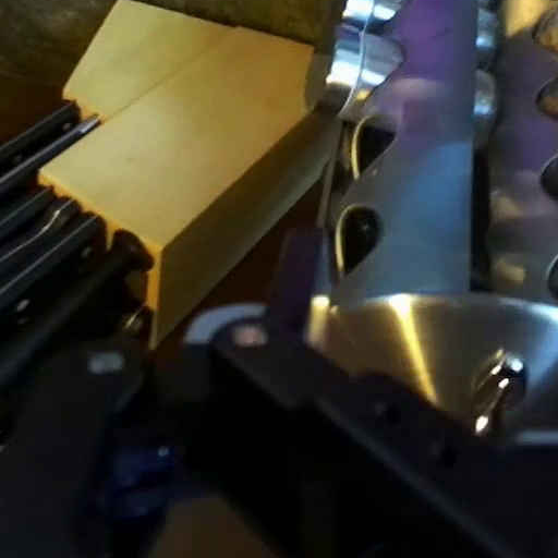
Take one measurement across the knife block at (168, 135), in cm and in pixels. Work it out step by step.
Actual size: about 17.6 cm
Endpoints: (83, 54), (268, 230)
Size in the image = sqrt((268 - 83)^2 + (230 - 54)^2) = 255 px
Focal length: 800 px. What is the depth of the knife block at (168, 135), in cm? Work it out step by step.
Depth = focal length * actual size / size in the image = 800 * 17.6 / 255 = 55.2 cm
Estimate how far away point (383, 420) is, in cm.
9.0
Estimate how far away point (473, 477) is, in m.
0.08
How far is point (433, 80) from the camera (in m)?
0.38
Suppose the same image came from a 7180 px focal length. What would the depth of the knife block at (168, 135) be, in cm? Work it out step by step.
Depth = focal length * actual size / size in the image = 7180 * 17.6 / 255 = 495.6 cm
